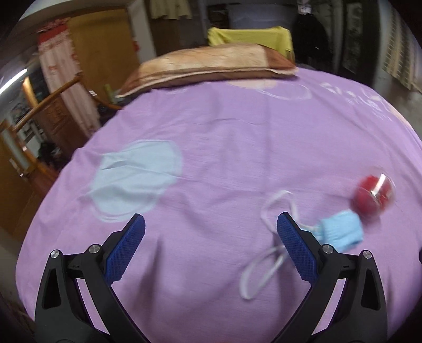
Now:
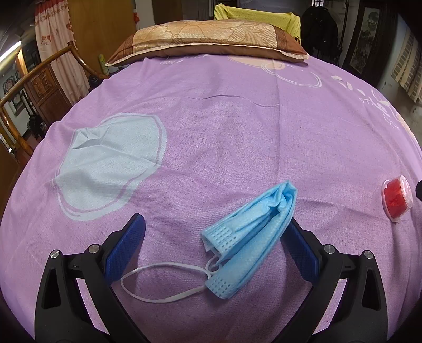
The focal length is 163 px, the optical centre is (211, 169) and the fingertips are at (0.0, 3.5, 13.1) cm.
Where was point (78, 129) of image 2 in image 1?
[104, 154]
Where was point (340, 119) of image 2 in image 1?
[327, 123]
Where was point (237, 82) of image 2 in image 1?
[234, 106]
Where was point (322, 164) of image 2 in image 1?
[307, 163]
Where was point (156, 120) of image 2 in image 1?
[171, 144]
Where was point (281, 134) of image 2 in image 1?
[270, 144]
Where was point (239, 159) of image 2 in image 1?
[237, 167]
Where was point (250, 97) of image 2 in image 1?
[244, 118]
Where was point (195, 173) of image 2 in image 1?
[205, 180]
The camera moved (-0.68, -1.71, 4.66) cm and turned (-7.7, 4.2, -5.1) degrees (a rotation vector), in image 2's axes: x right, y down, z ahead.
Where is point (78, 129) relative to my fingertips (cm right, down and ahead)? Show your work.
Same point in image 1: (104, 154)
Lens distortion: too large to triangulate
Estimated depth: about 17.2 cm
Right of the camera: about -19.4 cm
Down from the camera: about -5.7 cm
Offset = (right, down, depth) - fingertips = (-19.4, -5.7, 17.2) - (0.0, 3.5, 13.1) = (-19.4, -9.2, 4.1) cm
Between the fingers? no
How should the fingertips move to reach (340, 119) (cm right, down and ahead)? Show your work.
Same point in image 1: (327, 123)
Lens distortion: too large to triangulate
Estimated depth: about 19.0 cm
Right of the camera: about 20.7 cm
Down from the camera: about -8.0 cm
Offset = (right, down, depth) - fingertips = (20.7, -8.0, 19.0) - (0.0, 3.5, 13.1) = (20.7, -11.5, 5.9) cm
Between the fingers? no
